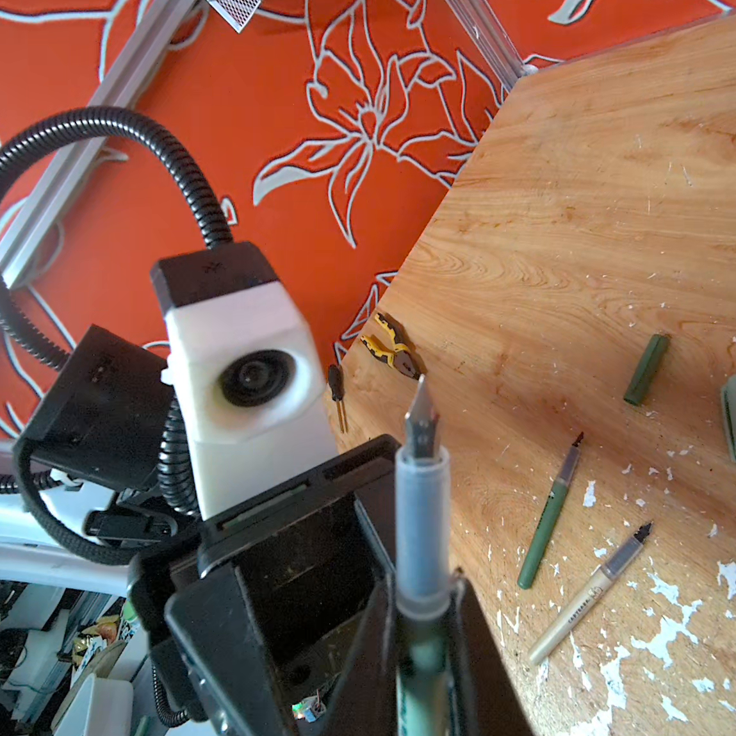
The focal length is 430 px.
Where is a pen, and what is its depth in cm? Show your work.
Location: (606, 571)
Endpoints: (531, 662), (650, 522)
Size in the image = √((650 − 531)² + (662 − 522)²) = 184 px
Actual size ≈ 12.5 cm
Depth = focal length × actual size / size in the image = 430 × 12.5 / 184 = 29.2 cm
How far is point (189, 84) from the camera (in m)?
0.568
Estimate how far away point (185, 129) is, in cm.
58.0
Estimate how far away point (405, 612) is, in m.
0.082
